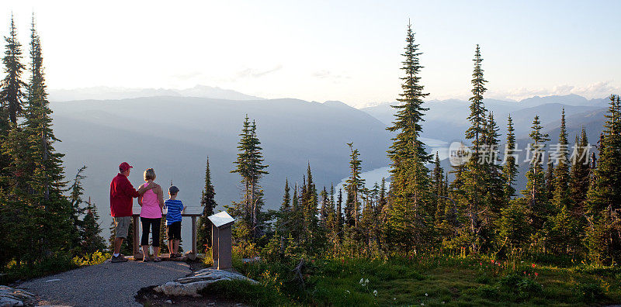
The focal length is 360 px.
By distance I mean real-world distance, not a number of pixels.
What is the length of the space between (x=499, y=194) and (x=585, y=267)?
15.3 m

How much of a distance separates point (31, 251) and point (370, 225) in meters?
12.7

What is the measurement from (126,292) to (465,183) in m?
19.9

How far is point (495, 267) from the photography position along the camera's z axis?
12.1m

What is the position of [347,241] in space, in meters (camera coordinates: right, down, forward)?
(2.06, 4.93, 20.09)

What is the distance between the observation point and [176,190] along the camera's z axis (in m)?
10.0

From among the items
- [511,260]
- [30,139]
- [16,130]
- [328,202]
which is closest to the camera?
[511,260]

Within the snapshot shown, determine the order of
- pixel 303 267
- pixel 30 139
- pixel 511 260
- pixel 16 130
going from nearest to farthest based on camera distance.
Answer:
pixel 303 267
pixel 511 260
pixel 30 139
pixel 16 130

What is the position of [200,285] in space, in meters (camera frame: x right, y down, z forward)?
(-2.45, 2.95, 8.02)

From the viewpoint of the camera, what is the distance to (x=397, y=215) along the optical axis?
15805mm

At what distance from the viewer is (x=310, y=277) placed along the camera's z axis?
8789 millimetres

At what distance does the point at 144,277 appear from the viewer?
855 centimetres

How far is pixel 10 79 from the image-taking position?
29594 mm

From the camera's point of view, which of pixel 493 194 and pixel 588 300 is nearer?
pixel 588 300

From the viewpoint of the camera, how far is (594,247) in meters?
19.6

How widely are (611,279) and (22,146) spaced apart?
94.1ft

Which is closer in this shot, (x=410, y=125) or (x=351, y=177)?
(x=351, y=177)

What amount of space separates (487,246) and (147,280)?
16362 millimetres

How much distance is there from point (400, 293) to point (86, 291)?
310 inches

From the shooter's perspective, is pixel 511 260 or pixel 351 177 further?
pixel 351 177

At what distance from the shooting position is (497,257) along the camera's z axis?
1505 cm

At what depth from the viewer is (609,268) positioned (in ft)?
41.6

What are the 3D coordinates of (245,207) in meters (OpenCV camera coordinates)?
(-4.23, 3.52, 23.47)
